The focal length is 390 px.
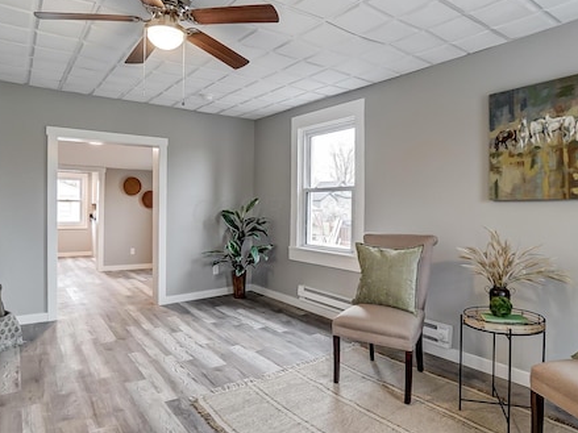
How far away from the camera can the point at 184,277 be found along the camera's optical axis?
5.17m

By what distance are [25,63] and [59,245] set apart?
21.6ft

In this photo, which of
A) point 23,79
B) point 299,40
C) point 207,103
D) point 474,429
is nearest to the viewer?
point 474,429

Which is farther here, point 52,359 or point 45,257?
point 45,257

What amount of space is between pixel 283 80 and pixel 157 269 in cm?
283

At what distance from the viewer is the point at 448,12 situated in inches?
97.4

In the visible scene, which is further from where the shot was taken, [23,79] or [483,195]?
[23,79]

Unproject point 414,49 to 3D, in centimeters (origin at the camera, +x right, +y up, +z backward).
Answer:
(96, 129, -305)

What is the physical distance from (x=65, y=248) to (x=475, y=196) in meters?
8.98

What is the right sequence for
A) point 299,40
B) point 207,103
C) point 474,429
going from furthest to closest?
point 207,103, point 299,40, point 474,429

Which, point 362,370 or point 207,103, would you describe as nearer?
point 362,370

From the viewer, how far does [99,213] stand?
7626mm

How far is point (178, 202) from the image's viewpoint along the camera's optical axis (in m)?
5.08

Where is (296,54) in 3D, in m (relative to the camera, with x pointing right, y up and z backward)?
(0.06, 1.30, -3.15)

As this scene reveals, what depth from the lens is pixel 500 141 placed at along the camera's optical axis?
2.98m

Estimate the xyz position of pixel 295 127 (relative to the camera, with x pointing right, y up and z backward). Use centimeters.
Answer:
(7, 112, -489)

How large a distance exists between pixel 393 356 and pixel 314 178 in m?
2.25

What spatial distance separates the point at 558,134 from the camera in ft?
8.80

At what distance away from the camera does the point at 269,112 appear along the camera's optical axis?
5162mm

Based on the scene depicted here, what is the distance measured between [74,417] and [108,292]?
11.7ft

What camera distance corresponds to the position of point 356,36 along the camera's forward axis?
9.25 feet

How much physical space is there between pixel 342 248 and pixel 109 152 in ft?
16.3

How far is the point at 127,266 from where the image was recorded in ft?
25.9
